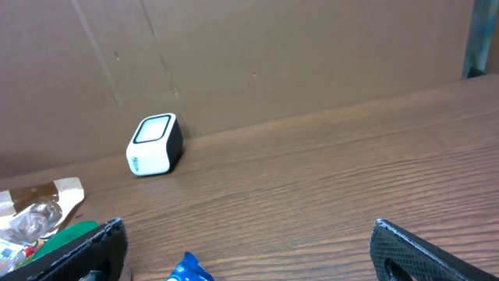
How distant is the teal packet from the gripper fingertips, in cm? A rough figure will do. Number only.
Answer: 20
